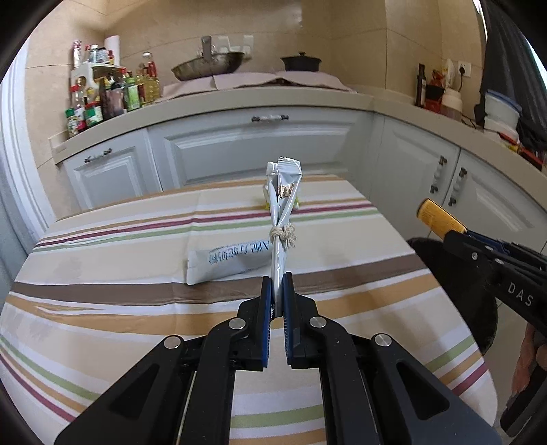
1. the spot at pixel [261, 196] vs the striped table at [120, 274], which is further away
The spot at pixel [261, 196].
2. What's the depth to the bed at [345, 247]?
I can't tell, because I don't see any bed.
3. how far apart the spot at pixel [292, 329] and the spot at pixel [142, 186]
I get 73.6 cm.
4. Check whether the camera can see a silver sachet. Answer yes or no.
Yes
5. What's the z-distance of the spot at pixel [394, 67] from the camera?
The depth is 59.5 cm.
